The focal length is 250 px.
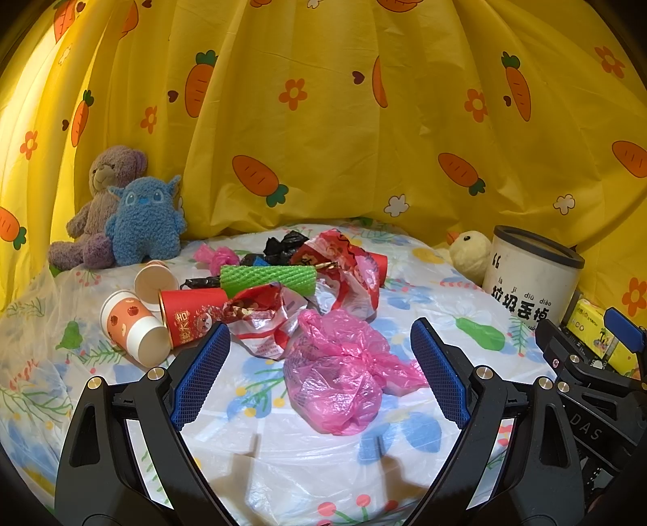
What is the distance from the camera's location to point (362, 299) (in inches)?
11.80

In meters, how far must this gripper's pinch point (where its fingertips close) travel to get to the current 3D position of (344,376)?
0.09

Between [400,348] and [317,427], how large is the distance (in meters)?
0.14

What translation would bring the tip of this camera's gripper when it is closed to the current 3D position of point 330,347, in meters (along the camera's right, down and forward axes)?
(0.009, 0.043, 0.075)

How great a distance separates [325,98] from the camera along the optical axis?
45.5cm

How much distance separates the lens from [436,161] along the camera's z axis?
0.61 metres

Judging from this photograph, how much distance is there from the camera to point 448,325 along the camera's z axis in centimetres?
30.7

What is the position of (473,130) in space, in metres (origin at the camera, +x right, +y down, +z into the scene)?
(0.387, -0.321, 0.473)

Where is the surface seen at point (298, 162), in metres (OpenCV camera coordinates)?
(-0.051, -0.224, 0.549)

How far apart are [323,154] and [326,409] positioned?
1.625 feet

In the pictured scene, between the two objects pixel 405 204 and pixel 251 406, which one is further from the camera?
pixel 405 204

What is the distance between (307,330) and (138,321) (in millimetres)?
180

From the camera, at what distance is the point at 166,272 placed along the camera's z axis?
308mm

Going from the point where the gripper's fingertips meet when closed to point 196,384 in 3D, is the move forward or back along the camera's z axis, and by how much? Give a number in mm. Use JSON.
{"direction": "back", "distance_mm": 57}

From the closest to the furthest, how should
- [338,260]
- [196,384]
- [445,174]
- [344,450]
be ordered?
[196,384], [344,450], [338,260], [445,174]

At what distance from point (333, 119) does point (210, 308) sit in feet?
1.46

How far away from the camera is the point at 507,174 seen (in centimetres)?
48.5

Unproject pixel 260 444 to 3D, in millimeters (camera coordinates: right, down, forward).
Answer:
(-49, 152, 155)

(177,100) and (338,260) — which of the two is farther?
(177,100)

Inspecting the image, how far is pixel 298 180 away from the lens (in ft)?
1.89

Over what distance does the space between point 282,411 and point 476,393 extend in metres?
0.18

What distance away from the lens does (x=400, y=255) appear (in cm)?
50.6

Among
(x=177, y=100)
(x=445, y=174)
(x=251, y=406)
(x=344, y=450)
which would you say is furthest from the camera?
(x=445, y=174)

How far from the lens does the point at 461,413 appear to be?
0.191ft

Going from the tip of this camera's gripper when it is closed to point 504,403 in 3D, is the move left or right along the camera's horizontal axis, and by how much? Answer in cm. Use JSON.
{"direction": "right", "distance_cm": 6.0}

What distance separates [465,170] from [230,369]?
73.3cm

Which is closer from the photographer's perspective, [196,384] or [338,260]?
[196,384]
